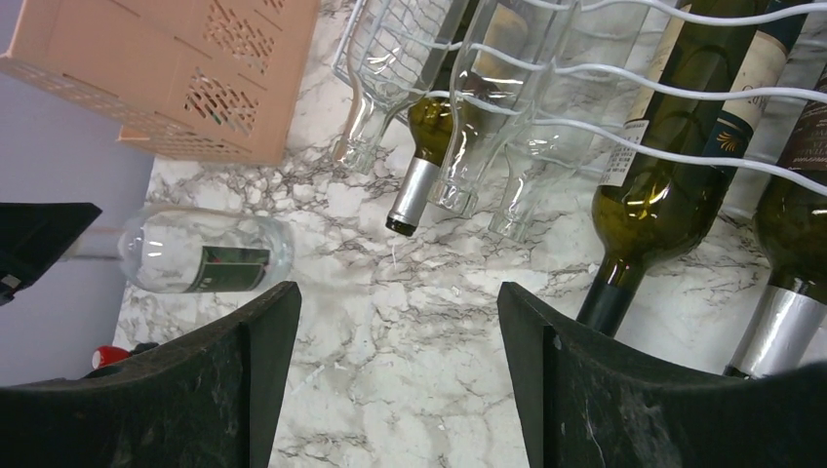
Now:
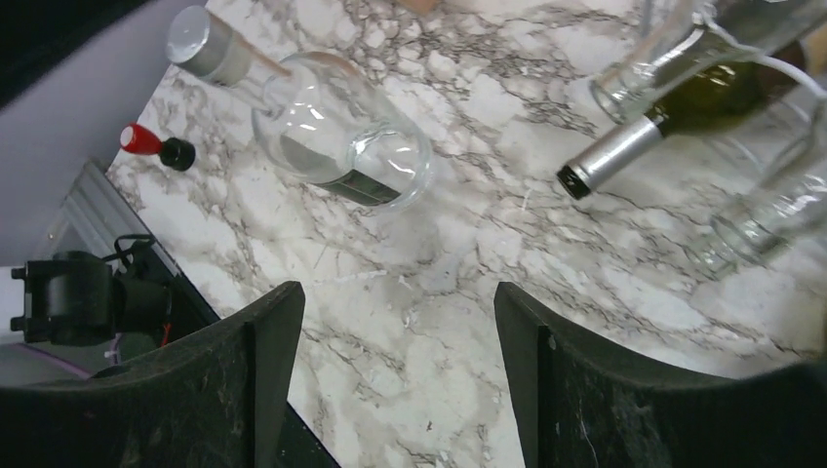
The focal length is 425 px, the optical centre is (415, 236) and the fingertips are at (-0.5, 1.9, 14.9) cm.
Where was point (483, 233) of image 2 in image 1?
[376, 296]
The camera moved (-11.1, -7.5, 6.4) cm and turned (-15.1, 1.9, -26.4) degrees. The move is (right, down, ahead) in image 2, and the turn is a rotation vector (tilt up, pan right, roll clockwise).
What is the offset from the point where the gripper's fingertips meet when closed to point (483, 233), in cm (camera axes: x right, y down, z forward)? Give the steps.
In image 1: (376, 296)
Lens distortion: small
Corrected for the turn = (376, 296) rotated by (15.1, -1.9, 26.4) degrees = (365, 160)
Shift in x = 365 - 483 = -118 px
Pixels from centre = 365 - 415 = -50 px
Depth = (focal length * move right - pixels from centre * move ahead) / shift = (425 * (-11.1) - (-50) * 6.4) / (-118) = (-4717.5 - (-320)) / (-118) = -4397.5 / (-118) = 37.3 cm
Right of the camera = (x - centre x) * depth / focal length = (483 - 415) * 37.3 / 425 = 6.0 cm
Down from the camera = (y - centre y) * depth / focal length = (233 - 236) * 37.3 / 425 = -0.3 cm
From the fingertips = (right, down, depth) - fingertips = (6.0, -0.3, 37.3) - (-0.5, 1.9, 14.9) = (6.5, -2.2, 22.4) cm
Between the fingers? no
